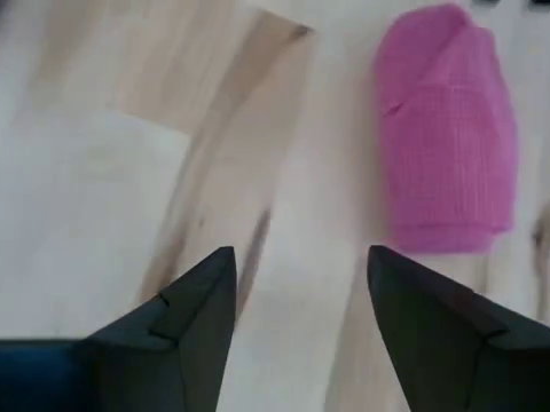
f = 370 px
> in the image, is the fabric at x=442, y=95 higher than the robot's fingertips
yes
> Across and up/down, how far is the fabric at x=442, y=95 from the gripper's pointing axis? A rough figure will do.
6 centimeters to the right; 4 centimeters up
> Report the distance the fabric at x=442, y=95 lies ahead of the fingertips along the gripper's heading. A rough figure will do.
7 centimeters
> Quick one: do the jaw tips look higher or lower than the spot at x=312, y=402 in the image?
higher
